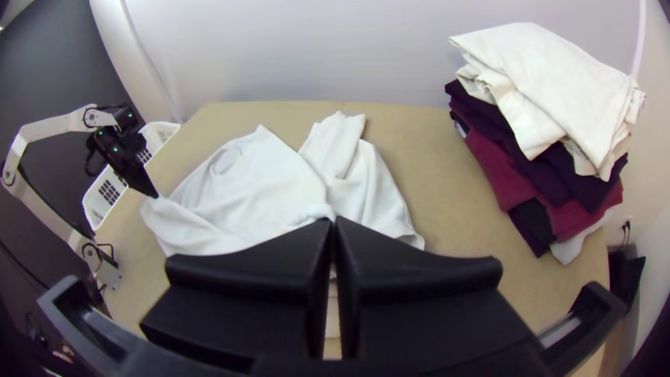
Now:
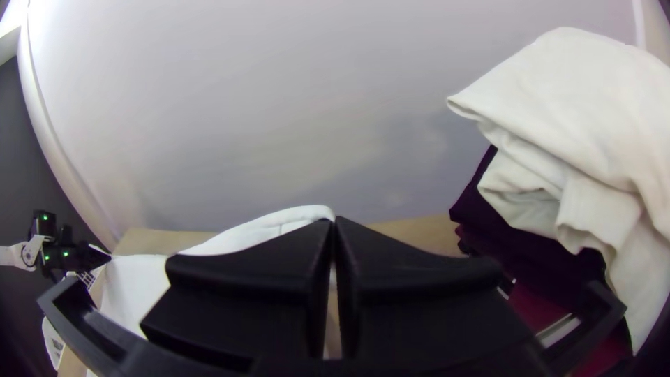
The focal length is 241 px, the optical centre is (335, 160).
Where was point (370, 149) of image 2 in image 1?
[415, 62]
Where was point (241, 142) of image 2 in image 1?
[337, 43]
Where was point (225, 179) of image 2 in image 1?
[317, 65]
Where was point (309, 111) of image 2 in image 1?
[385, 33]
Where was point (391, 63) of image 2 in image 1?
[434, 19]
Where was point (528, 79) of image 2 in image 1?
[486, 37]
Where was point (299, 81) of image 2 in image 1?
[383, 16]
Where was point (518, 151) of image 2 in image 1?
[471, 60]
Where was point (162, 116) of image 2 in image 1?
[280, 18]
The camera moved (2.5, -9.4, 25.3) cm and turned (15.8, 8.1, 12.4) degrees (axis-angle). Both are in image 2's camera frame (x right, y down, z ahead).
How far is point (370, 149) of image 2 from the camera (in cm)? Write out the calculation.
Match in image 1: (415, 62)
Lens distortion: too large to triangulate
Depth ≈ 33.9 cm
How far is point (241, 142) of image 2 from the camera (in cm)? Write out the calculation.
Match in image 1: (337, 43)
Lens distortion: too large to triangulate
Depth ≈ 36.2 cm
